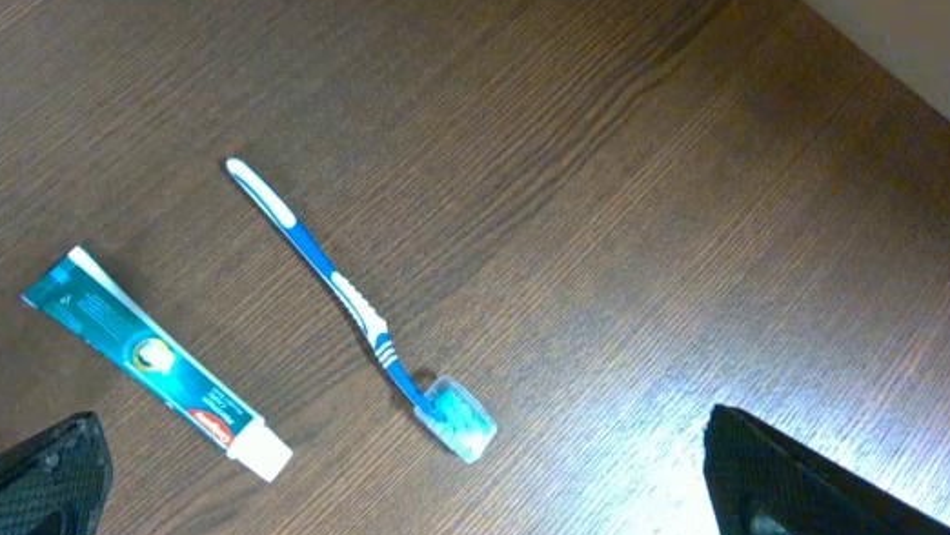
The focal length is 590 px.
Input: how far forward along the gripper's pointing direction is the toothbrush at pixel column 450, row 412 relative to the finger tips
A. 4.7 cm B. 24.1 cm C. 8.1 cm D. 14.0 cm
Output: D
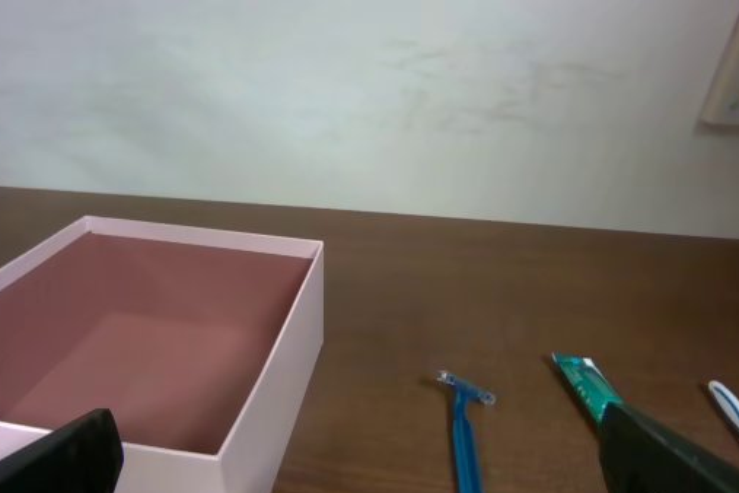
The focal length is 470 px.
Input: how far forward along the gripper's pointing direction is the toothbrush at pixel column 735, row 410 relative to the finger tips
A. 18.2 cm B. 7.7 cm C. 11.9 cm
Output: A
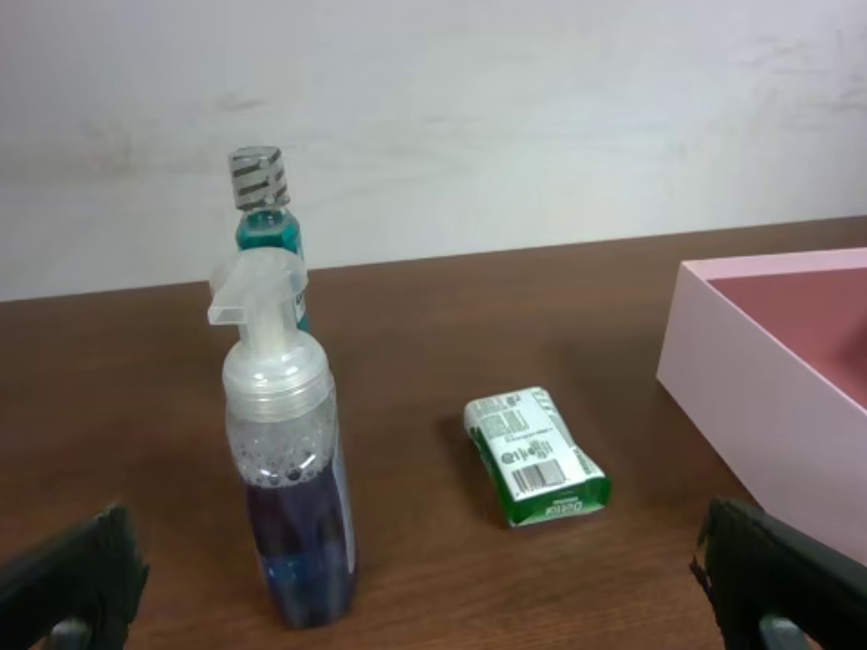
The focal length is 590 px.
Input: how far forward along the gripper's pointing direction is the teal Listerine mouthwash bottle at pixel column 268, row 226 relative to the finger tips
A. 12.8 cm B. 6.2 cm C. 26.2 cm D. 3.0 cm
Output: C
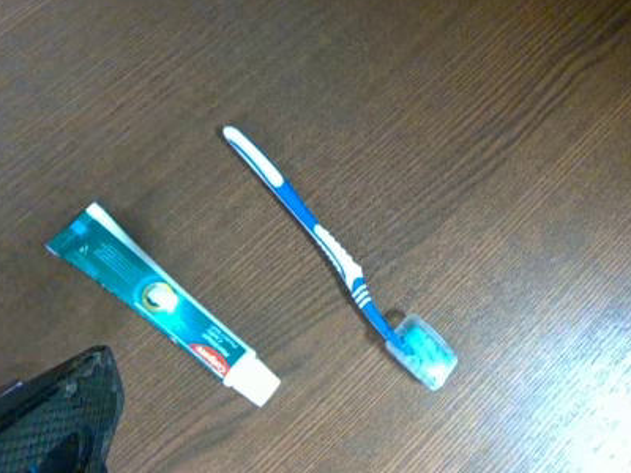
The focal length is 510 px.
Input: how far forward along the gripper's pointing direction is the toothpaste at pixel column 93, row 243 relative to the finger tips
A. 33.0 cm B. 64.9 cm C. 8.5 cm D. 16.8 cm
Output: D
